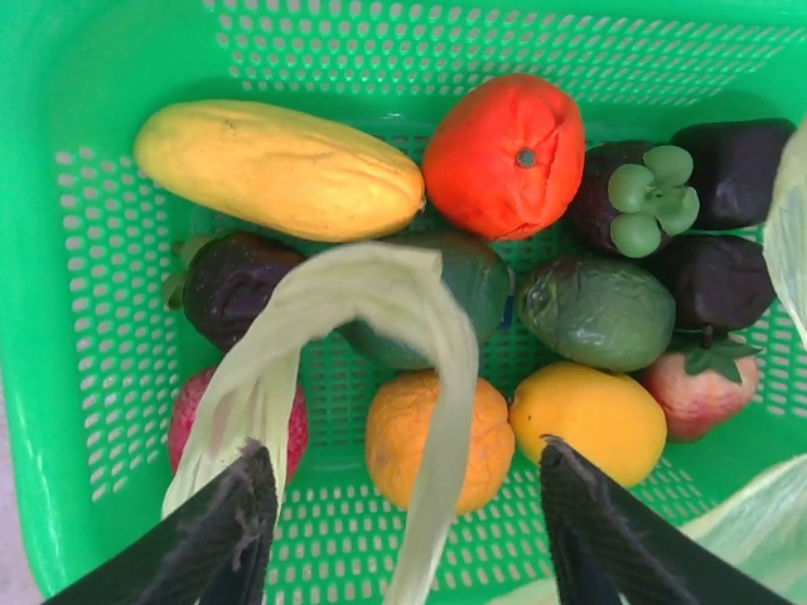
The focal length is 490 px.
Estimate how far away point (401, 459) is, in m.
0.222
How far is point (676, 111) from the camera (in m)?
0.261
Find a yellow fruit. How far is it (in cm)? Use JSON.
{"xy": [586, 422], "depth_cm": 23.7}
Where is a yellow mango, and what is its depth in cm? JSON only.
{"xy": [279, 170], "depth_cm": 20.1}
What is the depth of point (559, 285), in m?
0.235
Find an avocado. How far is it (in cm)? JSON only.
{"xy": [593, 309], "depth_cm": 22.8}
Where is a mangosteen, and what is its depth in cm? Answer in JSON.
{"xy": [631, 194], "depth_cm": 21.9}
